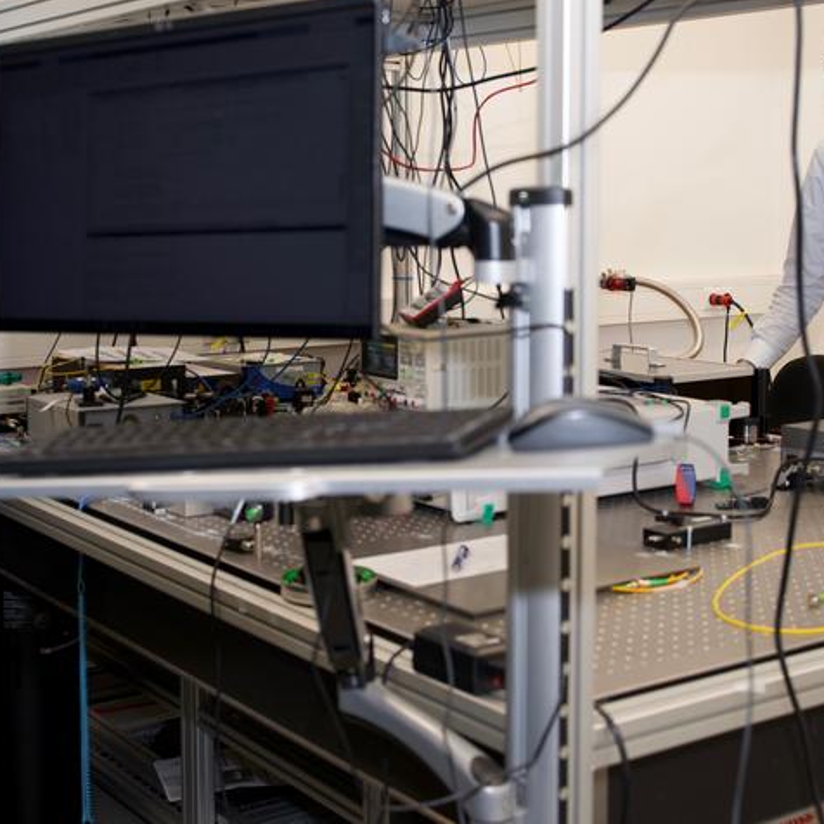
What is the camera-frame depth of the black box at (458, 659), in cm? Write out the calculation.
Opposite edges: (410, 642), (505, 677)
True span across the line of sight ≈ 10.0 cm
Apparent span = √((505 - 410)² + (677 - 642)²) = 101 px
Focal length ≈ 1330 px
Distance = focal length × true span / apparent span = 1330 × 10.0 / 101 = 131.7 cm
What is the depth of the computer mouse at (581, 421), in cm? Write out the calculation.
Opposite edges: (506, 436), (655, 428)
True span across the line of sight ≈ 10.8 cm
Apparent span = √((655 - 506)² + (436 - 428)²) = 149 px
Distance = focal length × true span / apparent span = 1330 × 10.8 / 149 = 96.4 cm
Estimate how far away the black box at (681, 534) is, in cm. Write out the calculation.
Opposite edges: (641, 535), (732, 531)
True span across the line of sight ≈ 12.4 cm
Apparent span = √((732 - 641)² + (535 - 531)²) = 91 px
Distance = focal length × true span / apparent span = 1330 × 12.4 / 91 = 181.2 cm
